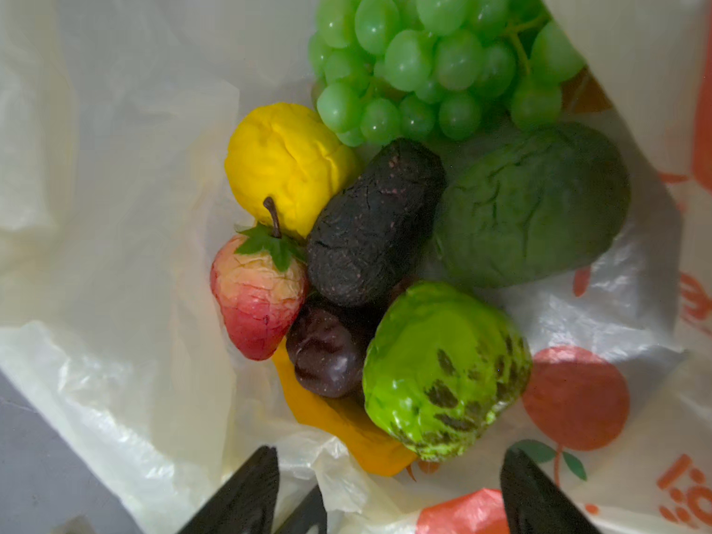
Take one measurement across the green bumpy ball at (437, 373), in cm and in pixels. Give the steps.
Physical span ≈ 6.4 cm
Edges: (390, 435), (491, 305)
Apparent span = √((491 − 390)² + (435 − 305)²) = 165 px
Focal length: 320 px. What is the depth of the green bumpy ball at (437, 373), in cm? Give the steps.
Distance from the camera = focal length × physical span ÷ apparent span = 320 × 6.4 ÷ 165 = 12.4 cm
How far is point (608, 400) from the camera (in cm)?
14.6
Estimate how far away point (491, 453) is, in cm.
17.5
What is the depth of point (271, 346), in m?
0.174
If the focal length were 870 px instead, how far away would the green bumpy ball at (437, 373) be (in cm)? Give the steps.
Distance from the camera = focal length × physical span ÷ apparent span = 870 × 6.4 ÷ 165 = 33.7 cm
